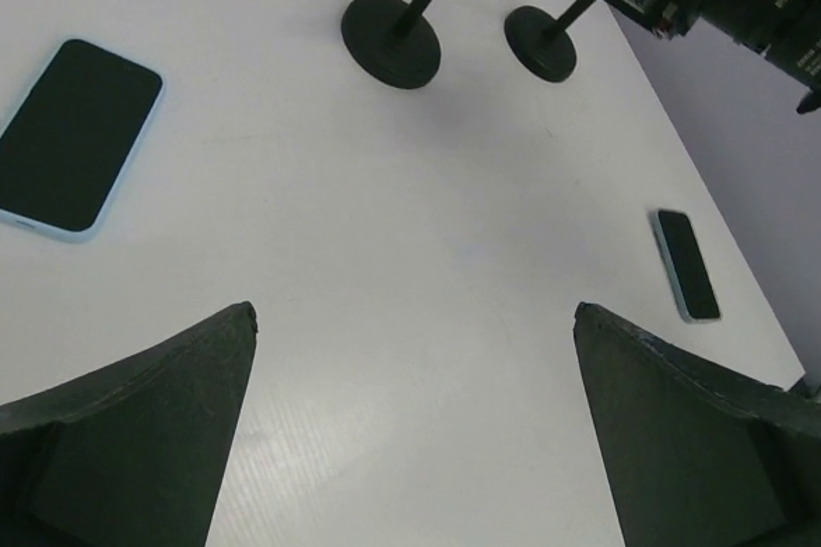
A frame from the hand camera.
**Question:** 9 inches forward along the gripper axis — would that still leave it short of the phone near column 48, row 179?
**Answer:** no

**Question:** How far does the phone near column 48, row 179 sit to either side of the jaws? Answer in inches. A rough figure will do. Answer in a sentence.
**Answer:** For the fingers to line up with the phone near column 48, row 179, the hand should shift 9 inches to the left.

